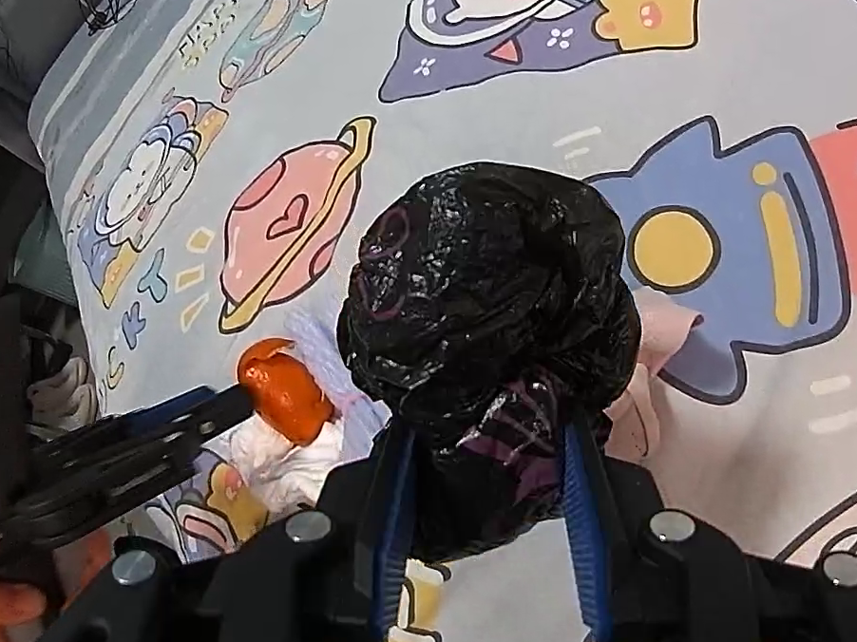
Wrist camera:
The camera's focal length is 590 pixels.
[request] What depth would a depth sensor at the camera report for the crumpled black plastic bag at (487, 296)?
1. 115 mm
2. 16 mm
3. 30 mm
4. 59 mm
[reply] 1.
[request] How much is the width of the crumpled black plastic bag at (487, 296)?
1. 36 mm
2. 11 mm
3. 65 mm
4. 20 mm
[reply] 3.
